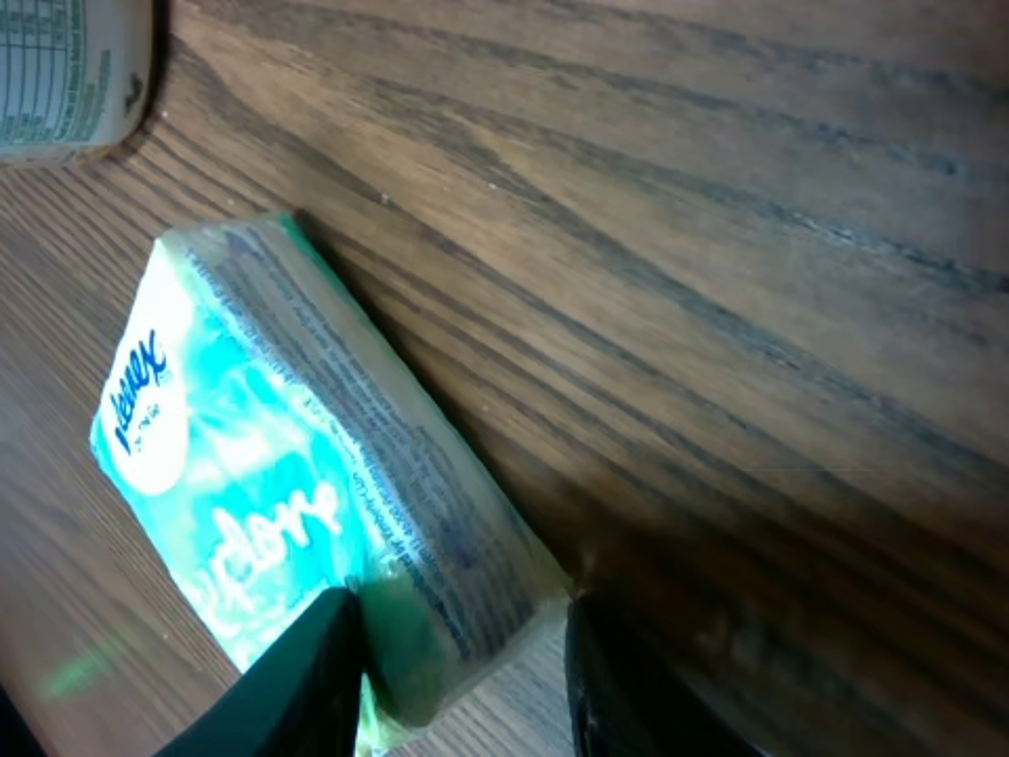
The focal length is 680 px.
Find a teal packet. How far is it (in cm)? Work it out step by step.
Position in the image: (282, 455)
Edge pixels: (141, 284), (459, 695)
Size in pixels = √((459 − 141)² + (695 − 284)²) = 520 px
Real size ≈ 7.1 cm
Distance from the camera = focal length × real size ÷ size in pixels = 680 × 7.1 ÷ 520 = 9.3 cm
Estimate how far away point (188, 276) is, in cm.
9.2
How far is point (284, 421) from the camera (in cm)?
8.9
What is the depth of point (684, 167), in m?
0.072
